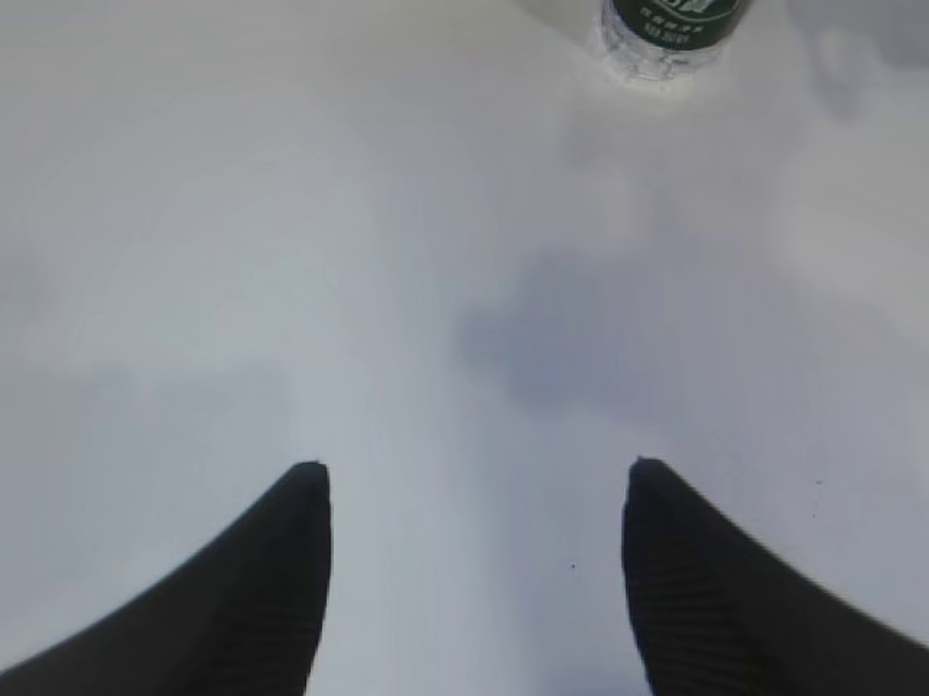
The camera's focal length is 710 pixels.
- lateral correction for the bottle: right
- TCP advance needed to reach the bottle (inches): 8.7
- the bottle up/down offset (gripper frame) (inches; use signs: + is up): 3.0
